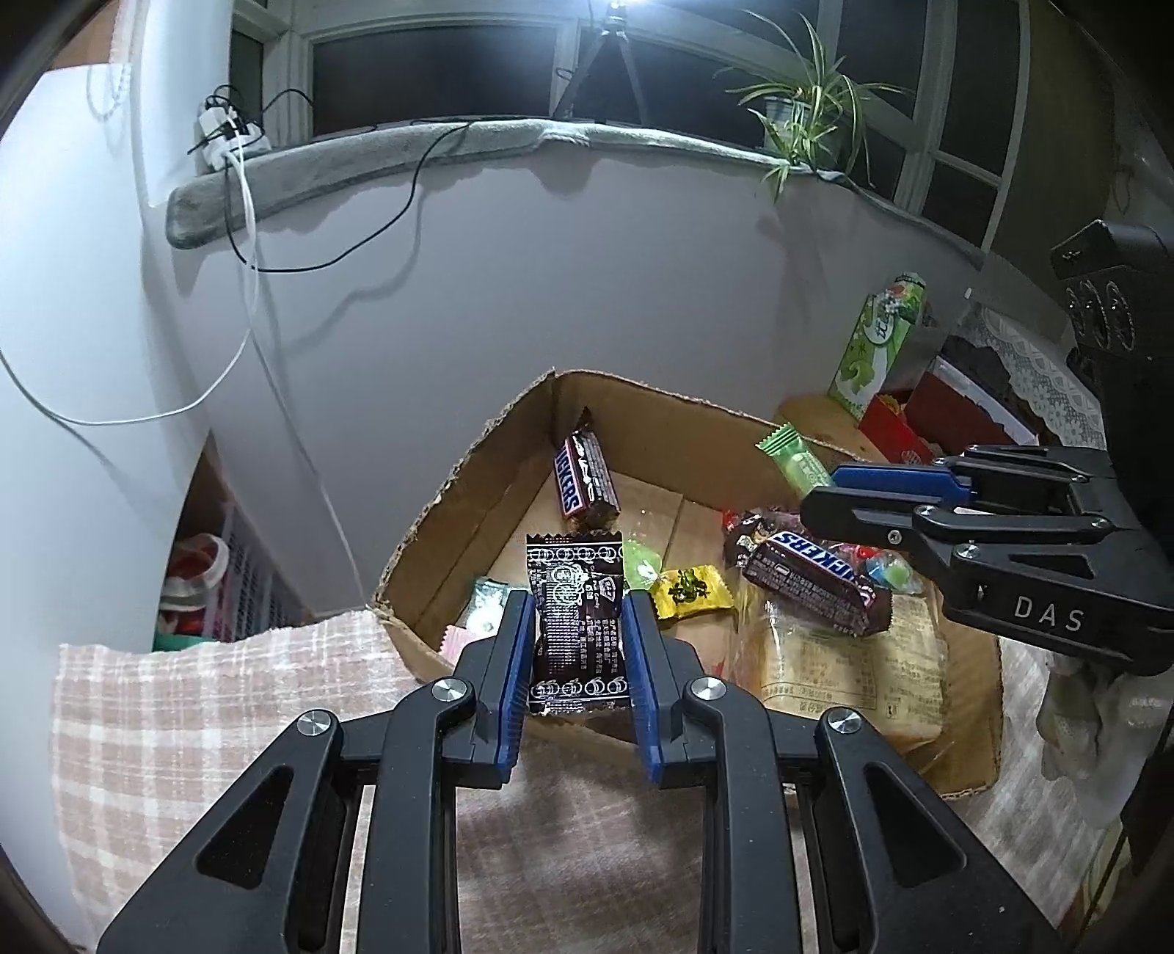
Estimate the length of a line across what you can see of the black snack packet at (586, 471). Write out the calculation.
Actual span ~ 2.7 cm
Opposite edges: (556, 481), (605, 465)
Span in the image = sqrt((605 - 556)**2 + (481 - 465)**2) = 52 px
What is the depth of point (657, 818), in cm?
14.6
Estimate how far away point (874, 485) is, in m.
0.147
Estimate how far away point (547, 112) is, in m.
0.910
